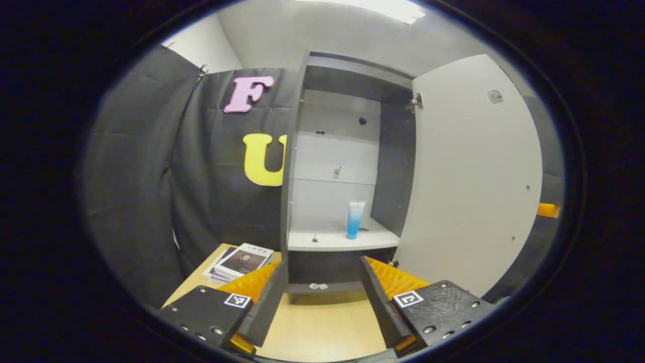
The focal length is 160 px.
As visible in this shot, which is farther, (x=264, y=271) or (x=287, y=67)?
(x=287, y=67)

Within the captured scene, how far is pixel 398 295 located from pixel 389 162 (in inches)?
21.85

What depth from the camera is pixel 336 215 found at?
65.1 centimetres

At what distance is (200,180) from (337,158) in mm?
723

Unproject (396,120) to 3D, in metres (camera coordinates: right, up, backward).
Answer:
(0.275, 0.265, -0.500)

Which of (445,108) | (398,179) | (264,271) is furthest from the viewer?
(398,179)

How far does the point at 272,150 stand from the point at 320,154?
0.295m

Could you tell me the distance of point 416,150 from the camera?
1.263ft

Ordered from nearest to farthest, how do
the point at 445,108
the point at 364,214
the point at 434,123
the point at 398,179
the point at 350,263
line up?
the point at 445,108
the point at 434,123
the point at 398,179
the point at 350,263
the point at 364,214

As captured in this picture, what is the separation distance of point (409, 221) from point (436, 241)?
12.1 centimetres

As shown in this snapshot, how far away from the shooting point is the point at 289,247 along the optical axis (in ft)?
1.214

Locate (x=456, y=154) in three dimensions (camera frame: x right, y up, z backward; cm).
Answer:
(28.2, 7.0, -24.2)

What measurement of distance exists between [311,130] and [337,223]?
0.416m

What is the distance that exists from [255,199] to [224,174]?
0.227 meters

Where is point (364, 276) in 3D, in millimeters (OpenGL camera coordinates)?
(38, -93, -117)

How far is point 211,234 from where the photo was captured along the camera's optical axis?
2.410 ft

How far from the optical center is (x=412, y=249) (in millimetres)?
347

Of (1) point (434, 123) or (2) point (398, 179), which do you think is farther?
(2) point (398, 179)

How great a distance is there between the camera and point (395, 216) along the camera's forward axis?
480 mm

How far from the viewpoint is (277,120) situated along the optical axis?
30.57 inches

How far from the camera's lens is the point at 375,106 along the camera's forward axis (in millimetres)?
624

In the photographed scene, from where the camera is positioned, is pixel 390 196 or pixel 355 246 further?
pixel 390 196

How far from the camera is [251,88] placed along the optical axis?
72.9 centimetres
